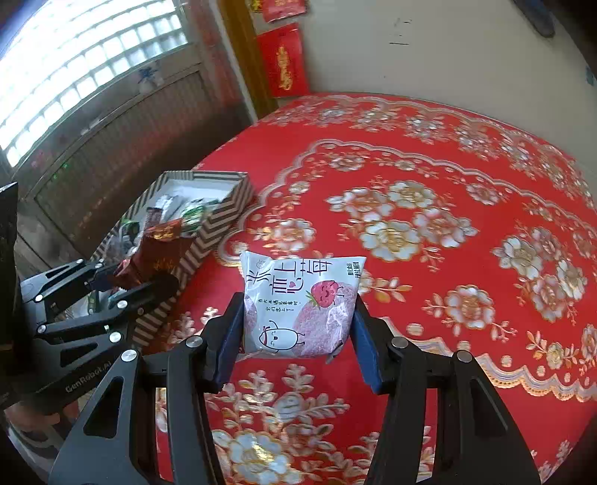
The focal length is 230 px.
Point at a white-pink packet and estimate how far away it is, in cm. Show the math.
Pixel: (299, 303)
Opposite edges: (244, 304), (354, 306)
Apparent span = sqrt((354 - 244)**2 + (306 - 304)**2) = 110 px
True span ~ 5.2 cm
Distance from the camera = focal length * true span / apparent span = 230 * 5.2 / 110 = 10.9 cm
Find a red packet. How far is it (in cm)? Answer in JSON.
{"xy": [280, 46], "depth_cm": 52.6}
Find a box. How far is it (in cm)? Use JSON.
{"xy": [233, 206], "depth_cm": 27.6}
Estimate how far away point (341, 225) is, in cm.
24.2
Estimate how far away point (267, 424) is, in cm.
13.6
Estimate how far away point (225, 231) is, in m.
0.275
